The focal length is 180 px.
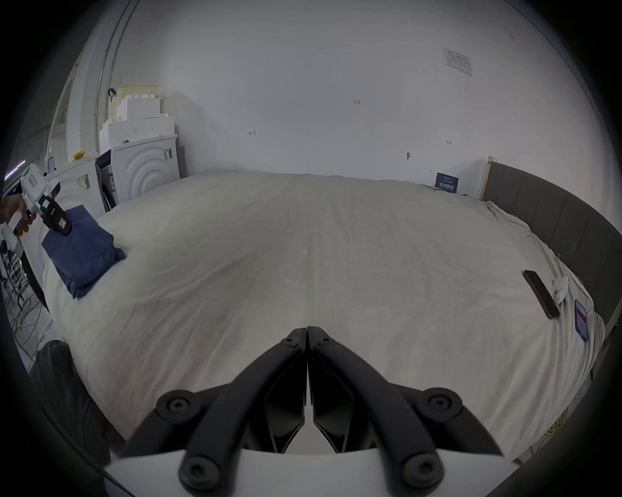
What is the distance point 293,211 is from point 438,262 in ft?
1.164

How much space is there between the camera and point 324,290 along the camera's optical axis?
0.241 metres

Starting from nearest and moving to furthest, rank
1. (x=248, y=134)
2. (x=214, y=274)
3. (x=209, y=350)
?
(x=209, y=350), (x=214, y=274), (x=248, y=134)

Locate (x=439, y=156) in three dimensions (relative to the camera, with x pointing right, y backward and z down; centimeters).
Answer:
(80.8, -88.7, -58.6)

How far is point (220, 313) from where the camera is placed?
0.197 metres

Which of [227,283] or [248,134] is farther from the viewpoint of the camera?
[248,134]

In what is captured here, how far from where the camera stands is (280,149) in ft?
3.432

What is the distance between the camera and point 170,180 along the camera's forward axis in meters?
1.013

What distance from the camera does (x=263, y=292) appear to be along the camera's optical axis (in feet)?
0.758

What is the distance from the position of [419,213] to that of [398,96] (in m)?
0.841

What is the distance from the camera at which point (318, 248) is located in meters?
0.322

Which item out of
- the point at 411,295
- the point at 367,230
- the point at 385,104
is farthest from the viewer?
the point at 385,104

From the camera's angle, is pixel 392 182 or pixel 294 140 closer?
pixel 392 182

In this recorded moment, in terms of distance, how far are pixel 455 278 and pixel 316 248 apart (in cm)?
26.1

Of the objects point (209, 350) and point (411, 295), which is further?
point (411, 295)

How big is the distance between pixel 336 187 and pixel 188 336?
0.697 m

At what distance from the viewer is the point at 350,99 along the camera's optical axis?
0.825 m

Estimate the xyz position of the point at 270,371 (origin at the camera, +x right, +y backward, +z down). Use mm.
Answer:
(-15, -57, 45)

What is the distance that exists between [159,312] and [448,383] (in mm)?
357

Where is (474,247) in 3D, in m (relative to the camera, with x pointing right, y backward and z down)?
(0.412, -0.347, -0.004)

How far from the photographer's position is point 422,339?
0.572 ft

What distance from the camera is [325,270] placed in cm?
27.4

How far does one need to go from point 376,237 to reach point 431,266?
0.126 m
